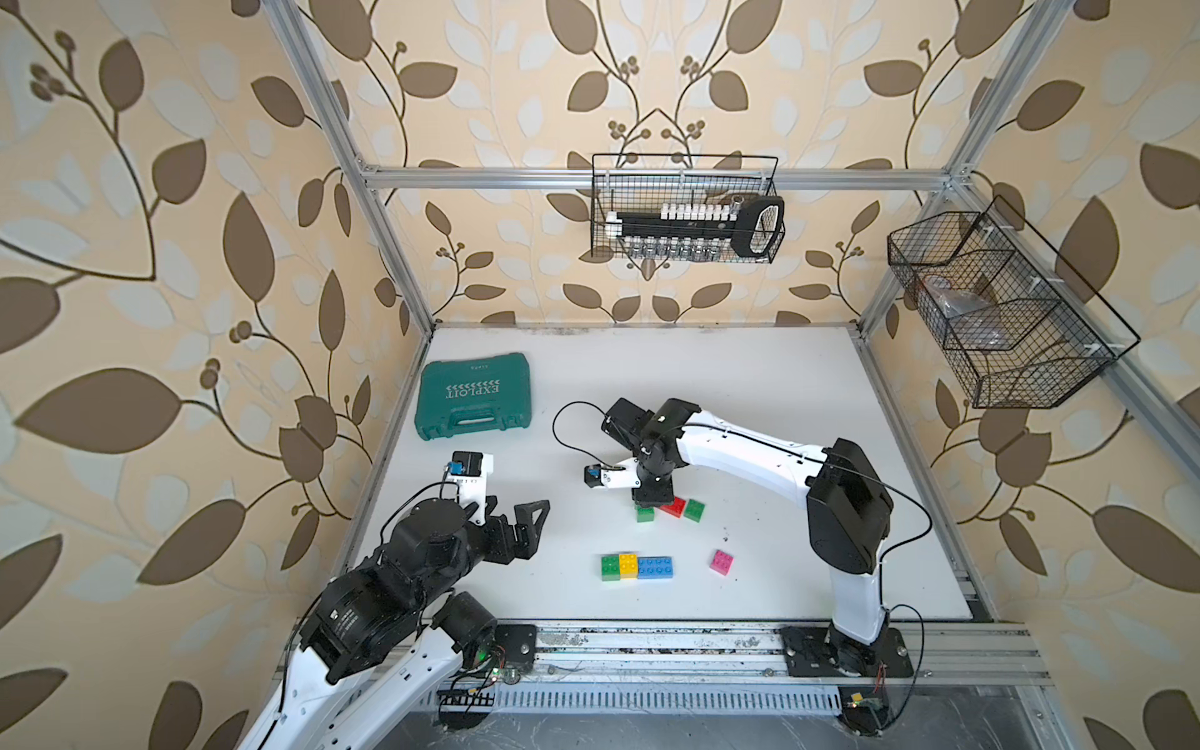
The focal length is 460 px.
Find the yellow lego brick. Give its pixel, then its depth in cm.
(629, 562), 81.6 cm
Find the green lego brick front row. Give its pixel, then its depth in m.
(610, 565), 0.814 m
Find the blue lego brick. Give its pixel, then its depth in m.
(647, 567), 0.830 m
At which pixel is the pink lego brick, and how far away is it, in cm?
(721, 562), 83.0 cm
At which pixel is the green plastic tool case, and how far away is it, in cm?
(494, 393), 103.2 cm
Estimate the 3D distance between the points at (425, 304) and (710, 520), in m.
0.893
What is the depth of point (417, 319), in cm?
122.2
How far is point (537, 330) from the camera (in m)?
1.228
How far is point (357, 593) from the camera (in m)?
0.458
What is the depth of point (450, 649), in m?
0.629
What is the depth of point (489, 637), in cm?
66.6
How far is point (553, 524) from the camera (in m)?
0.987
